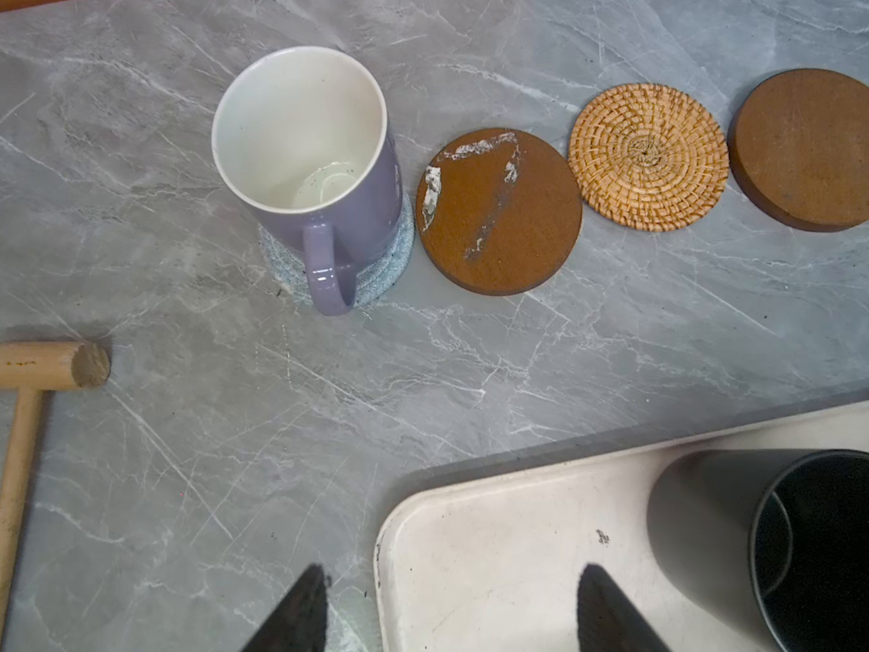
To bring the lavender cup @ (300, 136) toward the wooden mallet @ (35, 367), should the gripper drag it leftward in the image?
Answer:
yes
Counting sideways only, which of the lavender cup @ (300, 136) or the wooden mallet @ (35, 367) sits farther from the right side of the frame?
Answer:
the wooden mallet
